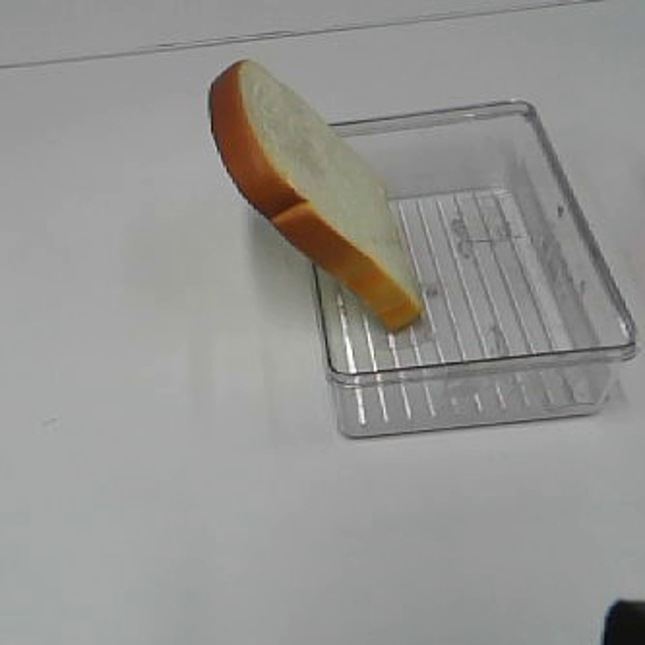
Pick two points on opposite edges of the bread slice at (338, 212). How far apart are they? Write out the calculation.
True size ≈ 14.8 cm
Edges: (212, 86), (422, 296)
Size in the image = √((422 - 212)² + (296 - 86)²) = 297 px
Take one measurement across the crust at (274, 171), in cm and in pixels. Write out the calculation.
True size ≈ 14.4 cm
Edges: (213, 86), (389, 329)
Size in the image = √((389 - 213)² + (329 - 86)²) = 300 px
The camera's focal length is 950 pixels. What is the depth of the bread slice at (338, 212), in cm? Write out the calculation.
Depth = focal length · true size / size in the image = 950 · 14.8 / 297 = 47.3 cm
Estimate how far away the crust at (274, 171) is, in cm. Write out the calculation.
Depth = focal length · true size / size in the image = 950 · 14.4 / 300 = 45.6 cm
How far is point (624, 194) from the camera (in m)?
0.539
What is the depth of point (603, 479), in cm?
42.1
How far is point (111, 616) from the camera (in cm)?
40.0
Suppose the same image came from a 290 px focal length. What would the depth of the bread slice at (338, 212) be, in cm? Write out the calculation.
Depth = focal length · true size / size in the image = 290 · 14.8 / 297 = 14.5 cm
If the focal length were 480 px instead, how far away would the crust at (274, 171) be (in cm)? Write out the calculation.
Depth = focal length · true size / size in the image = 480 · 14.4 / 300 = 23.0 cm
